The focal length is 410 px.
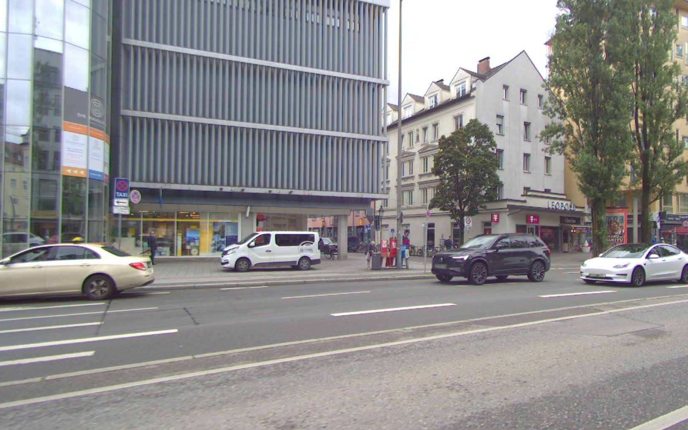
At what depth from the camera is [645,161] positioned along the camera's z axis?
100 ft

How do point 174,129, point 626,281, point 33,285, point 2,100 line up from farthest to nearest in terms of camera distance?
point 174,129 → point 2,100 → point 626,281 → point 33,285

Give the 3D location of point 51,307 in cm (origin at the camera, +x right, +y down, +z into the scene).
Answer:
(-663, 201, 967)

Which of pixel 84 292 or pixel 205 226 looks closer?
pixel 84 292

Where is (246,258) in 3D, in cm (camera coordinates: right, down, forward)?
(-473, 206, 2030)

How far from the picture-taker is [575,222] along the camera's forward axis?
132ft

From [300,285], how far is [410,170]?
118 feet

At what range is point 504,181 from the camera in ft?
133

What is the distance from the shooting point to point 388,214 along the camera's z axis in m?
51.1

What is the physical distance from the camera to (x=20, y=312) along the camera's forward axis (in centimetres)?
900

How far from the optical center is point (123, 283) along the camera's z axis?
11182 mm

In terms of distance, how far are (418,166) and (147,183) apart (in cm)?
2932

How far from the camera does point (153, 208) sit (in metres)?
26.4

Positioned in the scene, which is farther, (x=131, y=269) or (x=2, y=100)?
(x=2, y=100)

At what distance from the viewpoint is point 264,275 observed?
1620cm

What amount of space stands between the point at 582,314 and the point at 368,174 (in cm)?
2280

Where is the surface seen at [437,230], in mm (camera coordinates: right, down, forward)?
(9850, 1573, 42947)

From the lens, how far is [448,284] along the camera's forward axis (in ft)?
42.4

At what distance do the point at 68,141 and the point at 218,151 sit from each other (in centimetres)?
881

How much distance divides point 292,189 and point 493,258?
52.5 feet

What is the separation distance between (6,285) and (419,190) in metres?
39.4

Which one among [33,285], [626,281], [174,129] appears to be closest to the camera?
[33,285]

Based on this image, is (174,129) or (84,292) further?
(174,129)
